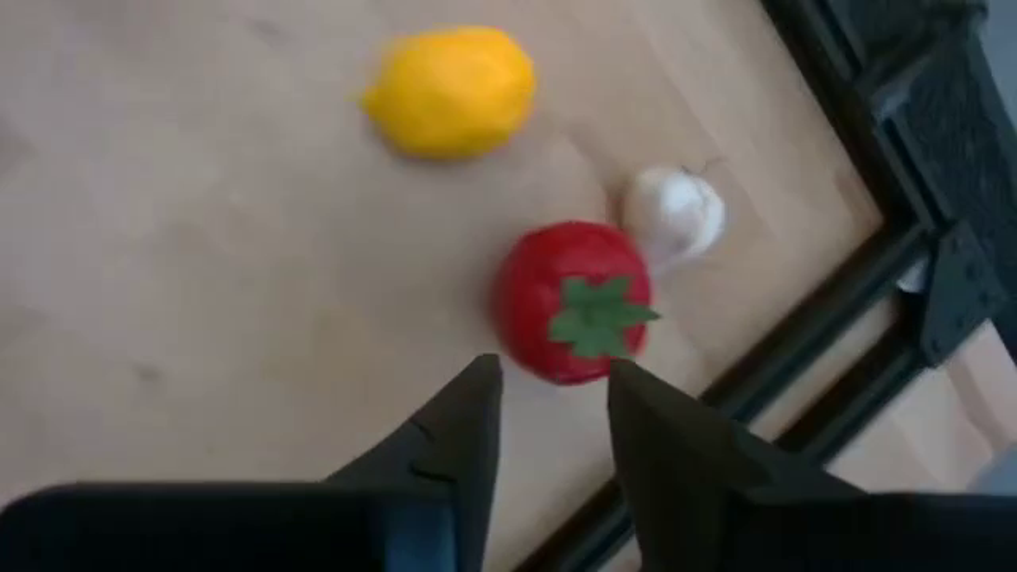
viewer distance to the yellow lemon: 18.4 cm
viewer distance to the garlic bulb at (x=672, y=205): 21.6 cm
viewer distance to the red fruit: 18.7 cm
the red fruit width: 6.2 cm
